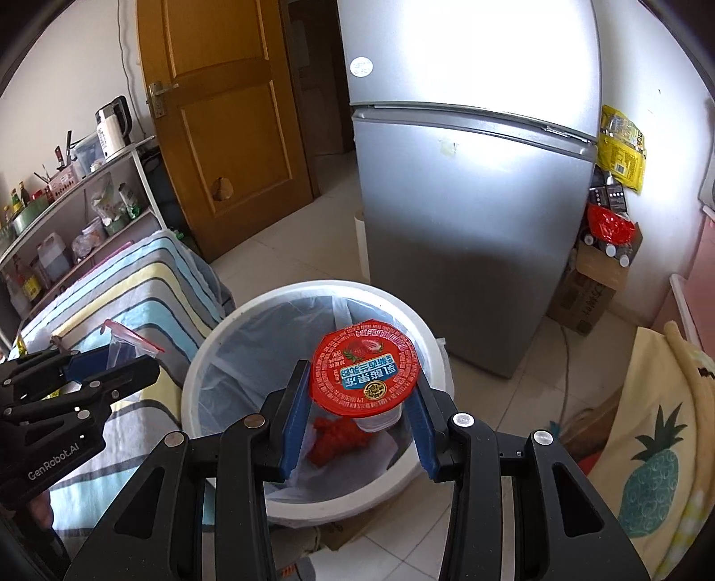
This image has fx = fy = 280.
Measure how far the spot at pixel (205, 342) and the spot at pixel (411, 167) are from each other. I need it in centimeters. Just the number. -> 45.3
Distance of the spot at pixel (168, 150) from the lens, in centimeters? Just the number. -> 87.2
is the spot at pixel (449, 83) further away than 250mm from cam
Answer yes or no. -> Yes
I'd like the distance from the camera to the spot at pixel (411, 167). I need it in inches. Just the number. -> 18.7
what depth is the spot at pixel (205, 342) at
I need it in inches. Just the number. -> 10.3
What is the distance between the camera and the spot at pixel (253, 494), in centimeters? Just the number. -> 4.9
